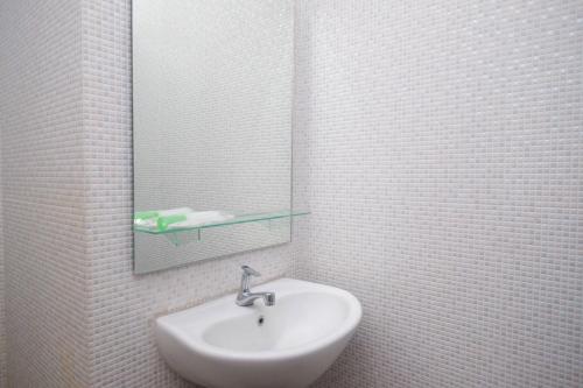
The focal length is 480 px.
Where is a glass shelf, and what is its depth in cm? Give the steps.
Pixel: (195, 231)
Edge pixels: (134, 231), (309, 212)
Apparent size = √((309 − 134)² + (231 − 212)²) = 176 px
Physical size ≈ 41.7 cm
Depth = focal length × physical size ÷ apparent size = 480 × 41.7 ÷ 176 = 113.7 cm
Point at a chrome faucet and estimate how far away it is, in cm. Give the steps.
Pixel: (246, 291)
Edge pixels: (241, 267), (265, 304)
Apparent size = √((265 − 241)² + (304 − 267)²) = 44 px
Physical size ≈ 11.2 cm
Depth = focal length × physical size ÷ apparent size = 480 × 11.2 ÷ 44 = 122.2 cm
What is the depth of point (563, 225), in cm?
106.0
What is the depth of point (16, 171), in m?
1.265
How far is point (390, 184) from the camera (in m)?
1.296
